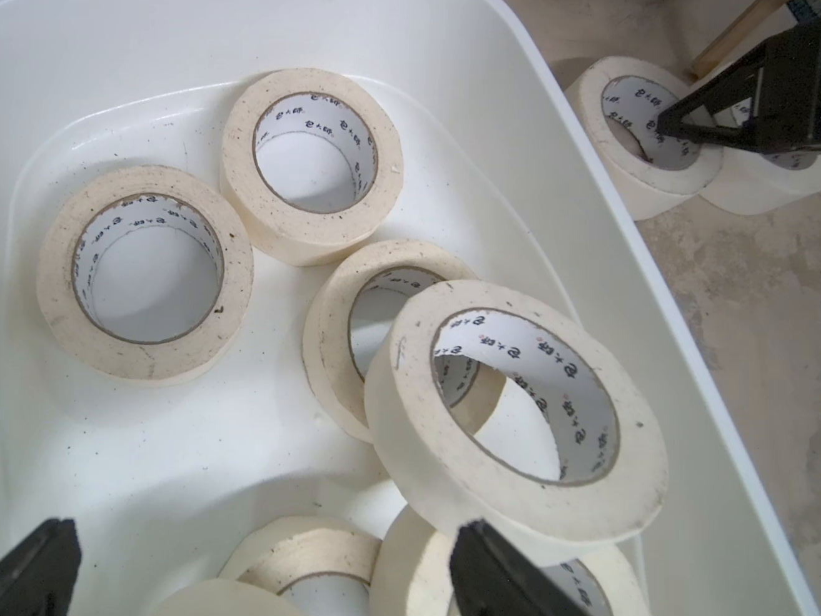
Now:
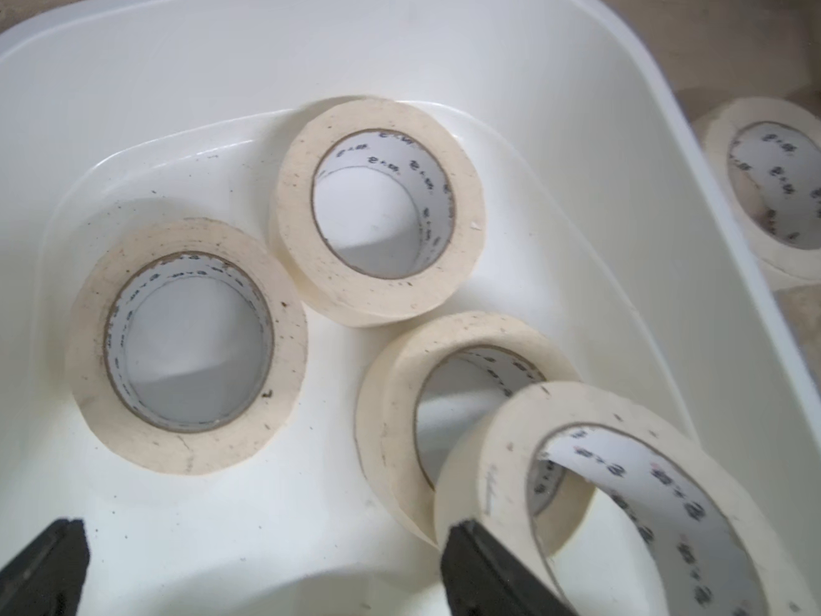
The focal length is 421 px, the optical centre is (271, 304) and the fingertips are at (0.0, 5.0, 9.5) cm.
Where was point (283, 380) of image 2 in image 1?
[233, 298]
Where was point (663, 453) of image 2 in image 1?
[545, 327]
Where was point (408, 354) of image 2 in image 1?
[341, 274]
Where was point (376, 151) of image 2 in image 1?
[311, 114]
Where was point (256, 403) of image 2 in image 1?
[209, 318]
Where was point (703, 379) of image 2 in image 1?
[585, 281]
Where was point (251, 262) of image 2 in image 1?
[202, 201]
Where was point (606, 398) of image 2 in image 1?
[500, 291]
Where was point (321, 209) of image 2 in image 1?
[263, 162]
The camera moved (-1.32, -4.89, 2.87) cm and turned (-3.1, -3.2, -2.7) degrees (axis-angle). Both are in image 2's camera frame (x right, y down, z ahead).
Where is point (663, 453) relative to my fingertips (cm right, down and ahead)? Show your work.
Match in image 1: (545, 327)
Lens distortion: small
Corrected for the turn = (545, 327) rotated by (3.1, 3.2, 2.7) degrees = (578, 319)
Shift in y = 319 - 453 = -134 px
Pixels from centre = 319 - 304 = 15 px
Depth = (focal length * move down - pixels from centre * move ahead) / shift = (421 * (-4.89) - 15 * 2.87) / (-134) = (-2058.69 - 43.05) / (-134) = -2101.74 / (-134) = 15.7 cm
Right of the camera ≈ 14.7 cm
Down from the camera ≈ 5.2 cm
Offset = (right, down, depth) - fingertips = (14.7, 5.2, 15.7) - (0.0, 5.0, 9.5) = (14.7, 0.2, 6.2) cm
Would closing now pinch that exact spot? no
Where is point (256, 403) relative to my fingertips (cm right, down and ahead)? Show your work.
Match in image 1: (209, 318)
Lens distortion: small
Corrected for the turn = (209, 318) rotated by (3.1, 3.2, 2.7) degrees = (233, 293)
Shift in y = 293 - 403 = -110 px
Pixels from centre = 293 - 304 = -11 px
Depth = (focal length * move down - pixels from centre * move ahead) / shift = (421 * (-4.89) - (-11) * 2.87) / (-110) = (-2058.69 - (-31.57)) / (-110) = -2027.12 / (-110) = 18.4 cm
Right of the camera ≈ -0.7 cm
Down from the camera ≈ 4.1 cm
Offset = (right, down, depth) - fingertips = (-0.7, 4.1, 18.4) - (0.0, 5.0, 9.5) = (-0.7, -0.9, 8.9) cm
Would closing now pinch that exact spot? no
